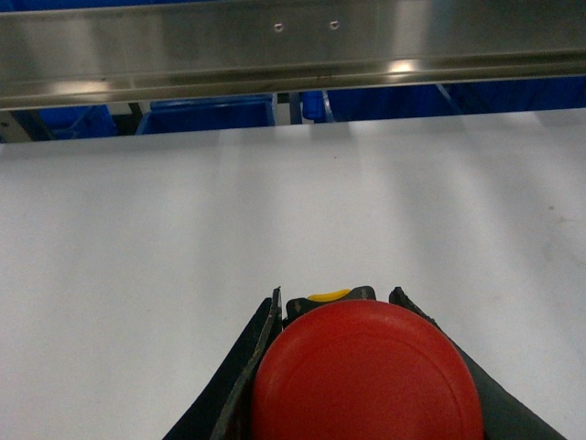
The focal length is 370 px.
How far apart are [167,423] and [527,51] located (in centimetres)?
51.6

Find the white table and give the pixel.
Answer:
[184, 230]

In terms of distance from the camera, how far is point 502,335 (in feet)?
1.10

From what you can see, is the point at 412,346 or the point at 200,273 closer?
the point at 412,346

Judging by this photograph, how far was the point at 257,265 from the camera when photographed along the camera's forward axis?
38.9 cm

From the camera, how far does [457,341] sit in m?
0.33

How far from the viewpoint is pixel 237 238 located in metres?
0.41

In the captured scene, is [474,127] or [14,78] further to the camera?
[474,127]

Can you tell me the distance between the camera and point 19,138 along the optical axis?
0.63 meters

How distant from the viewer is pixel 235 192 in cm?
45.0

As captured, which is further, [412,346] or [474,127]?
[474,127]

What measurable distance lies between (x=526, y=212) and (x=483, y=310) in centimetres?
14.5

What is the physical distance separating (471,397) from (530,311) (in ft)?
1.14

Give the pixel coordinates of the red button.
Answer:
[366, 376]

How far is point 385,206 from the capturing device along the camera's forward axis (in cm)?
43.1

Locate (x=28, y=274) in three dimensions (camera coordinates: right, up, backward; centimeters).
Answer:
(-29.1, -5.1, -39.2)

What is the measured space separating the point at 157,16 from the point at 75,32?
0.09 m

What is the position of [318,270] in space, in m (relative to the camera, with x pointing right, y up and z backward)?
(0.017, -0.045, -0.383)

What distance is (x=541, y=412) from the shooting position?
0.30m
